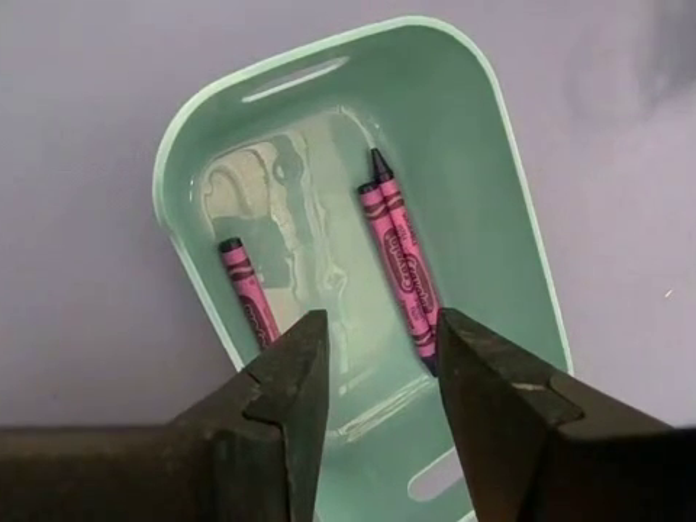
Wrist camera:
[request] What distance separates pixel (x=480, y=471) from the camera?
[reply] The picture puts pixel (x=480, y=471) at a depth of 81 millimetres.
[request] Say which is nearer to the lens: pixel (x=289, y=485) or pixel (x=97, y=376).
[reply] Of the two, pixel (x=289, y=485) and pixel (x=97, y=376), the one nearest the camera is pixel (x=289, y=485).
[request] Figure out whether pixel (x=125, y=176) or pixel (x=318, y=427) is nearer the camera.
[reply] The nearer to the camera, of pixel (x=318, y=427) and pixel (x=125, y=176), is pixel (x=318, y=427).
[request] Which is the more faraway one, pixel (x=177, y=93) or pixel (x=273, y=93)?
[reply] Of pixel (x=177, y=93) and pixel (x=273, y=93), the more remote from the camera is pixel (x=177, y=93).
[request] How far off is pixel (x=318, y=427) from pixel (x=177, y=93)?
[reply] Straight-line distance, pixel (x=177, y=93) to pixel (x=318, y=427): 125 millimetres.
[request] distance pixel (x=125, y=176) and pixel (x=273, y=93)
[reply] As the crow flies, pixel (x=125, y=176) to pixel (x=273, y=93) is 59 millimetres.
